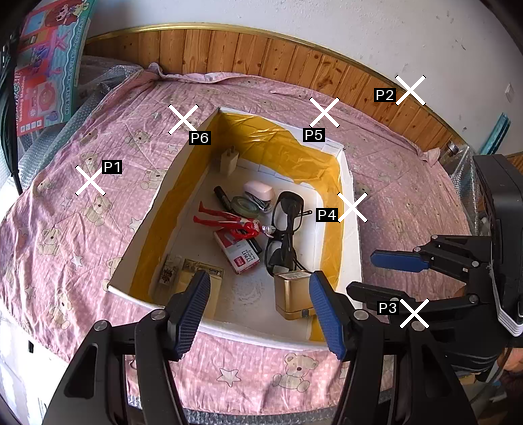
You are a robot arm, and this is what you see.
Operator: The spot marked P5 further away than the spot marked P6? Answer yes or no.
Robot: Yes.
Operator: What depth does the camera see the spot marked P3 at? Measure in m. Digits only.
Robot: 0.093
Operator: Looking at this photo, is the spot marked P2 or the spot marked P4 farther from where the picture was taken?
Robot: spot marked P2
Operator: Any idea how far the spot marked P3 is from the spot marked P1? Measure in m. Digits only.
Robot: 0.498
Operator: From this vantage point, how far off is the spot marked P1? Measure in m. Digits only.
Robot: 0.303
